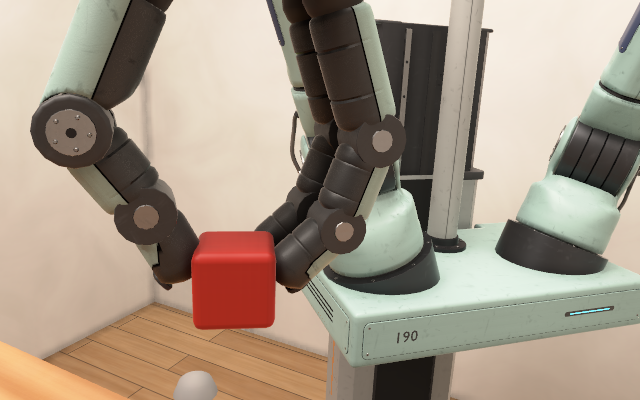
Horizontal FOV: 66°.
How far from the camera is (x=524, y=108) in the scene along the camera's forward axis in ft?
5.197

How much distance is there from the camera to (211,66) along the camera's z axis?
2.108 meters

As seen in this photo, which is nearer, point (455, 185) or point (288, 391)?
point (455, 185)

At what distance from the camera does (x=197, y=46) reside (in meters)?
2.120

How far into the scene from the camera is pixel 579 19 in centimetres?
146.6

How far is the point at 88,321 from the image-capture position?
2.219m

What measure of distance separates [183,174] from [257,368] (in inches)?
37.23

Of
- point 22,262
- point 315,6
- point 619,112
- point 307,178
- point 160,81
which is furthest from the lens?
point 160,81

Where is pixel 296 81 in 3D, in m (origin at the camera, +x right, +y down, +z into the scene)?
(-0.029, -0.148, 0.611)

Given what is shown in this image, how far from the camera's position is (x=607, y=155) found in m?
0.776

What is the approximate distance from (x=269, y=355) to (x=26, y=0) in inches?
65.79

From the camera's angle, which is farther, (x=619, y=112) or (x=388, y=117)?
(x=619, y=112)

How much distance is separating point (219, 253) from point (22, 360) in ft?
1.325

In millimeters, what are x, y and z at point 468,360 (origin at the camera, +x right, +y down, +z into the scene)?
(561, 607, 1850)

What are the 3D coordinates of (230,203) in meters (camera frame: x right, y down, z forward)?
(-0.405, 0.016, 2.215)

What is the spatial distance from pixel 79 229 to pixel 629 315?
202.2 cm

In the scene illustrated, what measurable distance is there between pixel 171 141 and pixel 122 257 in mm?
604

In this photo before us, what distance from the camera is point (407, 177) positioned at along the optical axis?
0.927 m

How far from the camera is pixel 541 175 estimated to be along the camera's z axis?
1.602m

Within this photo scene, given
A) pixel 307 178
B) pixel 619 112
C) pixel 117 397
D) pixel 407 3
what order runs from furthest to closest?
pixel 407 3 > pixel 619 112 > pixel 117 397 > pixel 307 178

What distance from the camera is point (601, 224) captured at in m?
0.778

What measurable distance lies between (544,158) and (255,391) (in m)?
1.349

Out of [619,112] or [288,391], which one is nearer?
[619,112]
